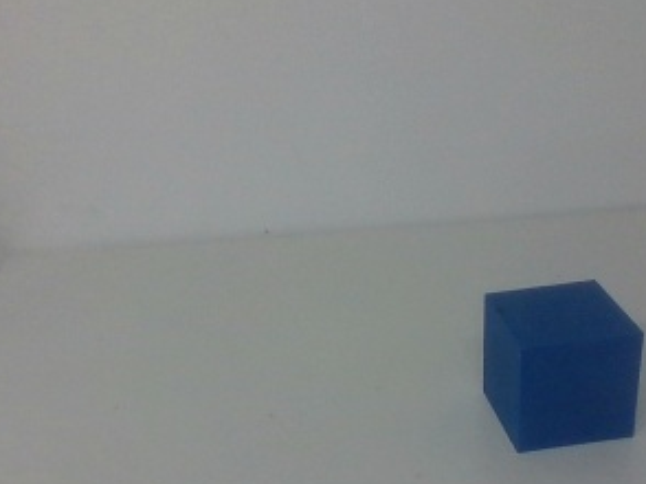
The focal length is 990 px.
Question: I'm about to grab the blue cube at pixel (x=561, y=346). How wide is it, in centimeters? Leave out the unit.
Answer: 6.9

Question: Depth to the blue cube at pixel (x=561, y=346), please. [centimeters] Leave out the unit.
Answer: 39.0

